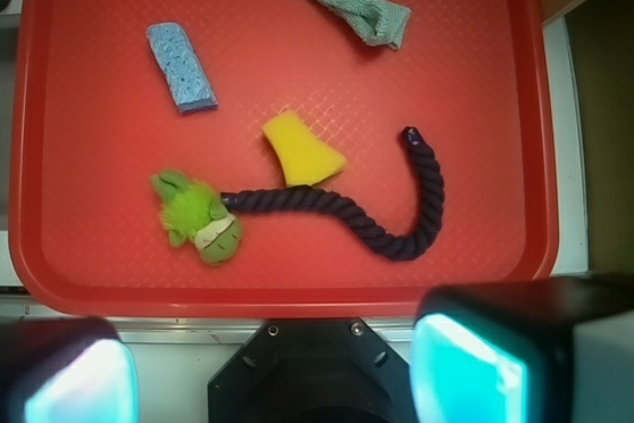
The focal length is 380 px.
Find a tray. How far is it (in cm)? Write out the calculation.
Position in the image: (101, 164)
Edge pixels: (14, 119), (550, 119)
Span in the image = 550 - 14 = 536 px
True span ≈ 39.4 cm
Depth = focal length × true span / span in the image = 380 × 39.4 / 536 = 27.9 cm
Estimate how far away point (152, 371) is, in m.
0.261
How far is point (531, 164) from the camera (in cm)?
27.5
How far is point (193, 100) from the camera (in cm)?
25.6
